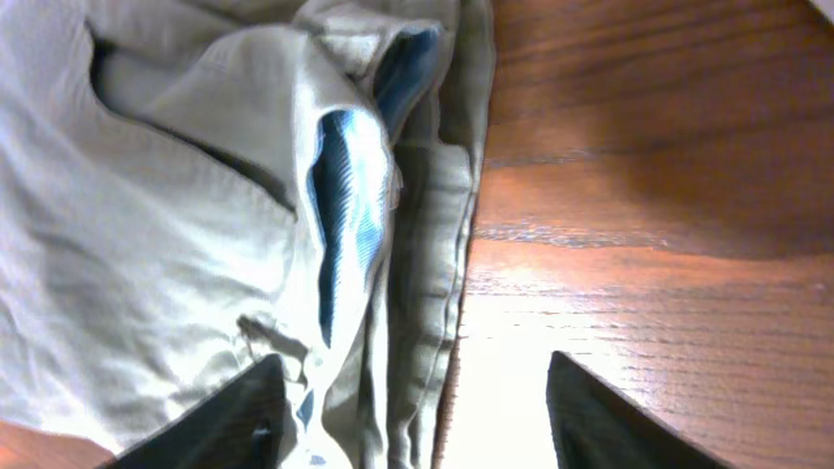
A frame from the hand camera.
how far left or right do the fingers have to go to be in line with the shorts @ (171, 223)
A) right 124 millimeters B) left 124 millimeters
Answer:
B
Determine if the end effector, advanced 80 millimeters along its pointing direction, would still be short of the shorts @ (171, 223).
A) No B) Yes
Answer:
B
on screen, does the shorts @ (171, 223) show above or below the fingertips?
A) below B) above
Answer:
B
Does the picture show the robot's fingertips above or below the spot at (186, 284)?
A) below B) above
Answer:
A
